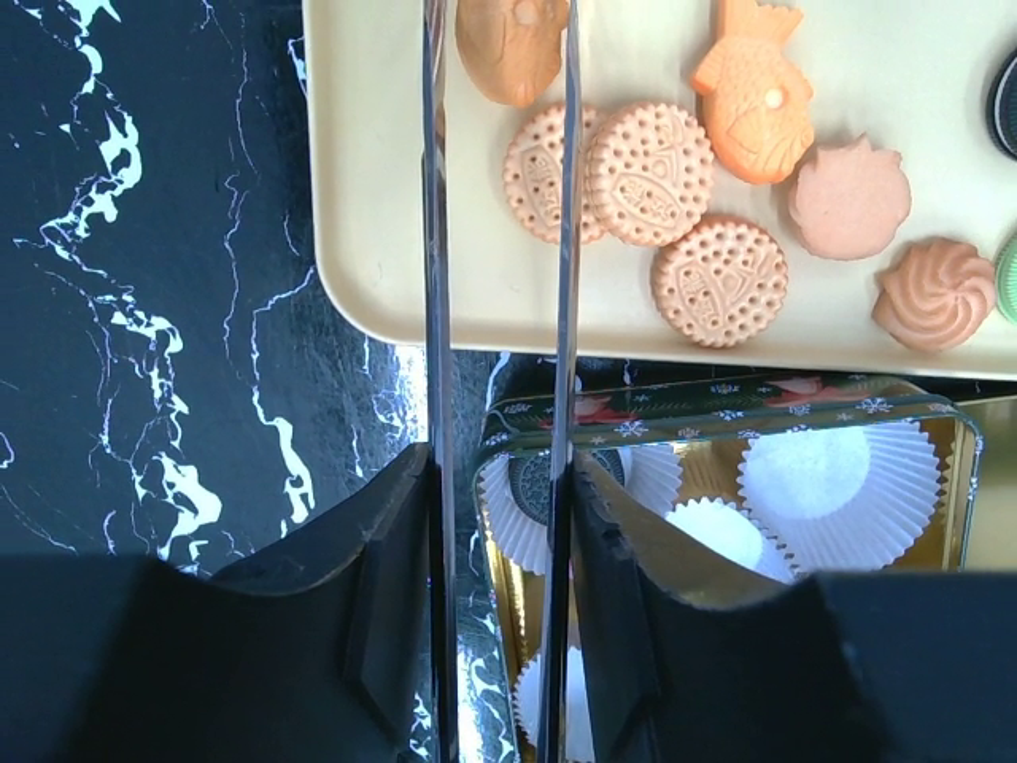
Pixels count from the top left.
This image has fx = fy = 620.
**How wide should I open the fingers to get around the round orange cookie seen at (719, 282)? Give it in m.**
0.046

**How far from the camera would you say the yellow tray seen at (901, 70) is? Give it in m.**
0.211

**The round orange cookie seen at (719, 282) from the yellow tray seen at (901, 70), distance? Give it in m.**
0.093

**What is the distance between the camera and the round orange cookie seen at (719, 282)? Give it in m.**
0.227

